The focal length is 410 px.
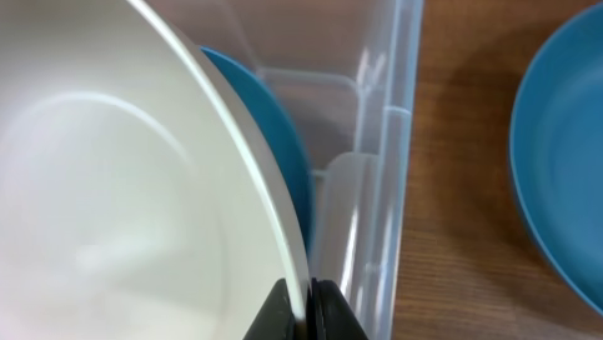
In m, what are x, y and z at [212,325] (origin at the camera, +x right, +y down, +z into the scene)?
(-0.027, 0.047, 0.127)

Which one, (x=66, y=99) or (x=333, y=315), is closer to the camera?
(x=333, y=315)

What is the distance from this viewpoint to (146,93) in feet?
0.391

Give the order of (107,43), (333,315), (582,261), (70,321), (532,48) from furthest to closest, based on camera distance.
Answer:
(532,48) → (582,261) → (70,321) → (107,43) → (333,315)

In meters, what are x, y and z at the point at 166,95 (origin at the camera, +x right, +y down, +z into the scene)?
(-0.039, -0.021, 0.116)

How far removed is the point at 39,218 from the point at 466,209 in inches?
8.76

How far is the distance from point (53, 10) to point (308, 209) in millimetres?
126

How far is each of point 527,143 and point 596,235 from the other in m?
0.068

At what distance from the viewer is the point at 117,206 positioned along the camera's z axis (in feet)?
0.431

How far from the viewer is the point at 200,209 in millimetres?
123

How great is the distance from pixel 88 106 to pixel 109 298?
0.206ft

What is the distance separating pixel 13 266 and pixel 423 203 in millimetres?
210

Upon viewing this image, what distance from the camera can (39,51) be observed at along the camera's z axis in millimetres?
124

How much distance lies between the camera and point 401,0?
140mm

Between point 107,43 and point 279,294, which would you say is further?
point 107,43

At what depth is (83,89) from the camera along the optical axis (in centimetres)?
12.8

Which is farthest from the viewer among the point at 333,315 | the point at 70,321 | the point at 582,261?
the point at 582,261

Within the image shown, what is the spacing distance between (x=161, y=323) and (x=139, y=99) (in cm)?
7.1

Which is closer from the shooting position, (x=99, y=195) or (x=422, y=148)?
(x=99, y=195)

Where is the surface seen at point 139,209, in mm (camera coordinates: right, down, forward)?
(-51, 12, 129)

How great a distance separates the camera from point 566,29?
23.0 cm

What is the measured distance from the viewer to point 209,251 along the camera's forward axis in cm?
12.5

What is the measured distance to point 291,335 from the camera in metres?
0.069
